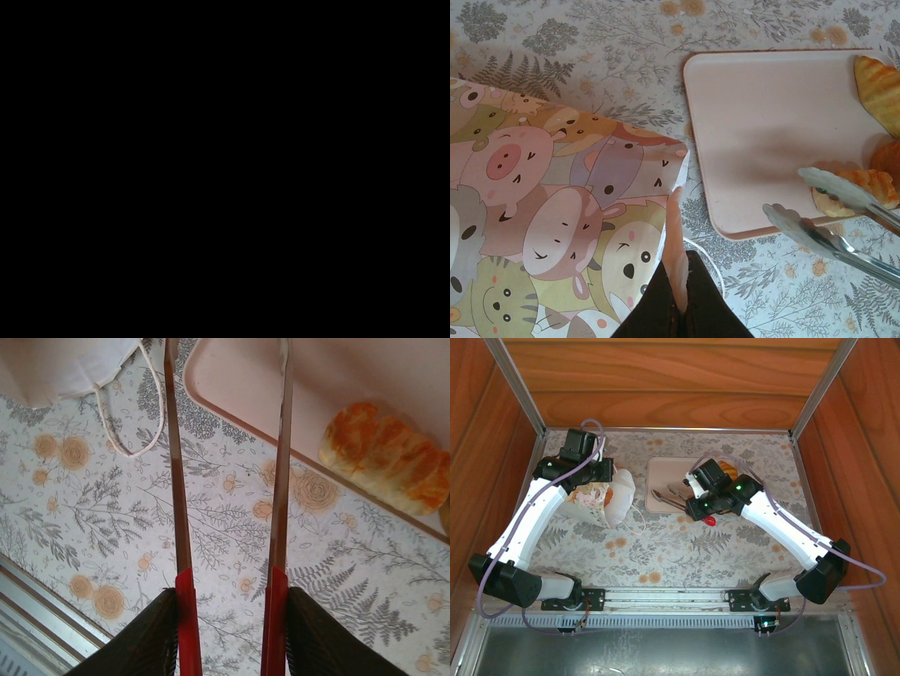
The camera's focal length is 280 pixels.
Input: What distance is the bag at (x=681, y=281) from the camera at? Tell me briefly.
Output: Roughly 6.8 cm from the viewpoint.
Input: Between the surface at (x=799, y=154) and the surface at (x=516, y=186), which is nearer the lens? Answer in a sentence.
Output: That's the surface at (x=516, y=186).
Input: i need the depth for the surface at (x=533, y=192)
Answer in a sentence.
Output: The depth is 17.6 cm.
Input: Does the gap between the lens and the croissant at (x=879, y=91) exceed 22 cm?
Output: yes
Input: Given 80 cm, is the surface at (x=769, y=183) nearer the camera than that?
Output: yes
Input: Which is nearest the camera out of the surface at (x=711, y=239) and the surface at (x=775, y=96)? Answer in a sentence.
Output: The closer one is the surface at (x=711, y=239).
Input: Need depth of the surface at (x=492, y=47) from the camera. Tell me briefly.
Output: Around 35.8 cm.
